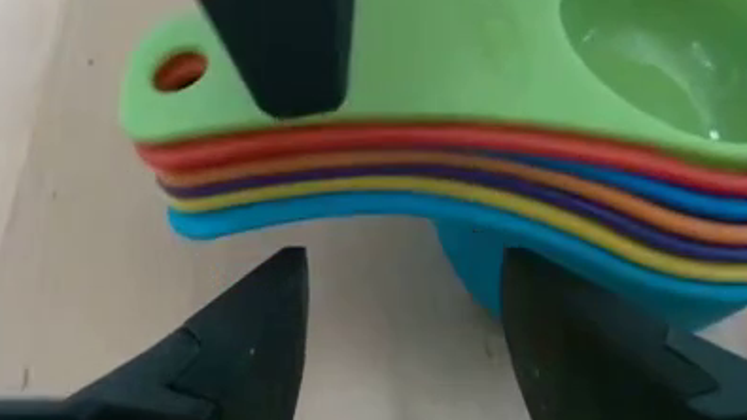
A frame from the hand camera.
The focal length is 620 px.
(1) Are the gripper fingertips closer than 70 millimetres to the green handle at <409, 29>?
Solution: Yes
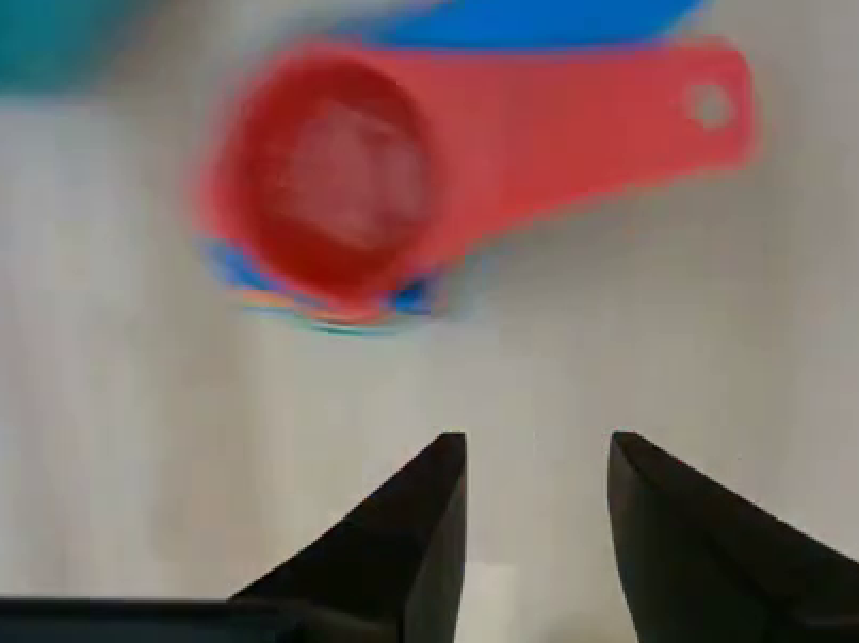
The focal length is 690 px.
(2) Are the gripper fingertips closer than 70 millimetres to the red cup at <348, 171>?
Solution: No
